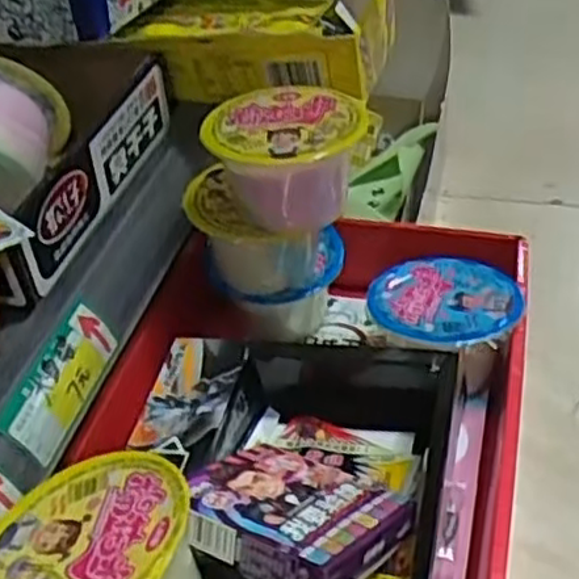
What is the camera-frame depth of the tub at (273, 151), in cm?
50.8
